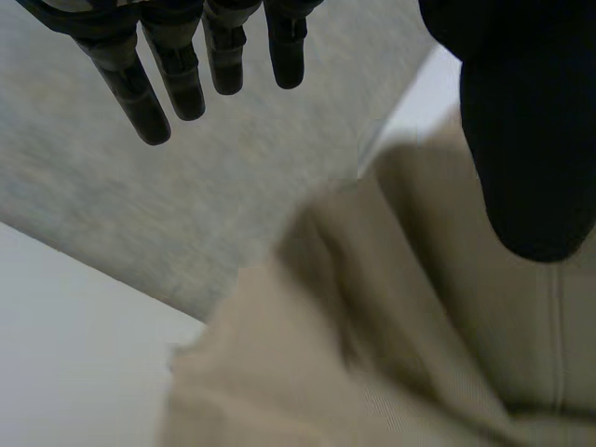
Input: depth from camera for the spot at pixel (177,281)
Use a full sentence.
Output: As far as I can tell, the spot at pixel (177,281) is 54.2 cm from the camera.
Input: Kindly provide the distance between the spot at pixel (23,281) and the spot at pixel (84,171). Use a full sentence.
Output: The Euclidean distance from the spot at pixel (23,281) to the spot at pixel (84,171) measures 16.0 cm.
Input: does the camera sit more than 60 cm from the spot at pixel (25,107)
Yes or no?
Output: no
Input: How much distance lies between the spot at pixel (31,190) and the spot at pixel (227,129), point to point? Use a full sentence.
Output: The spot at pixel (227,129) lies at a distance from the spot at pixel (31,190) of about 26.9 cm.
Input: Give me the range from the camera to the spot at pixel (31,190). Use a full sentence.
Output: Measured from the camera, the spot at pixel (31,190) is 47.5 cm away.
Input: How far apart, point to point, are the spot at pixel (25,107) and the spot at pixel (107,208)? Use a full sentence.
Output: Measured in 3D, the distance from the spot at pixel (25,107) to the spot at pixel (107,208) is 15.5 cm.
